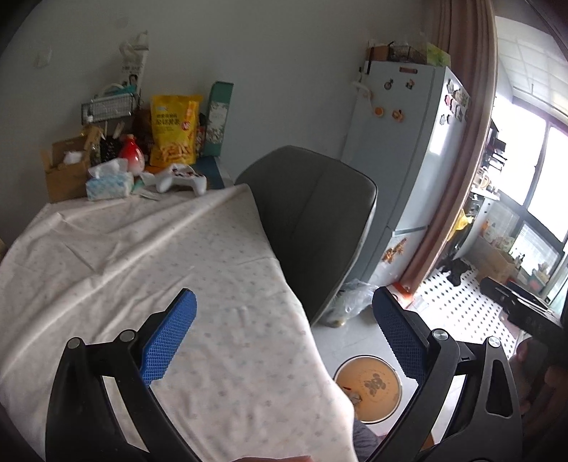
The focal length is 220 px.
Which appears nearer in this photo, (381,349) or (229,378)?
(229,378)

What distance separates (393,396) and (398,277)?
1.047 m

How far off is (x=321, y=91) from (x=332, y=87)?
0.074 m

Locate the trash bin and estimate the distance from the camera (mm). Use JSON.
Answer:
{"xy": [369, 384], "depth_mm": 623}

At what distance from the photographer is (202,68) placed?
29.57 inches

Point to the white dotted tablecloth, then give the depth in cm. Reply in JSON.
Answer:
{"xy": [147, 257], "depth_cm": 35.8}

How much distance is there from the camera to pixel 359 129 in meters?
1.098

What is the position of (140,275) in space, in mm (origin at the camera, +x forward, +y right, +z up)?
(318, -248, -77)

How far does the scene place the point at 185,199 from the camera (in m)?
0.556

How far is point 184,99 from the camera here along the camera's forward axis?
645mm

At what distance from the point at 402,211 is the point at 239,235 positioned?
821 mm

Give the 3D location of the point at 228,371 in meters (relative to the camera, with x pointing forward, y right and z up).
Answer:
(0.230, -0.069, -0.177)

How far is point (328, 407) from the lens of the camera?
20.8 centimetres

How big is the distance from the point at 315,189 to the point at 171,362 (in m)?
0.567

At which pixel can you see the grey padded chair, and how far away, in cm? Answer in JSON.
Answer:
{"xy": [312, 213], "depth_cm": 62.7}

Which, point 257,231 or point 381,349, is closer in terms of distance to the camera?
point 257,231

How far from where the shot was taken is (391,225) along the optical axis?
3.325ft

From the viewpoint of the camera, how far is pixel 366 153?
1.095 meters

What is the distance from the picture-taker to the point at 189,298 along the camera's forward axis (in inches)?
4.13

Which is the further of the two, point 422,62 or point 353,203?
point 422,62
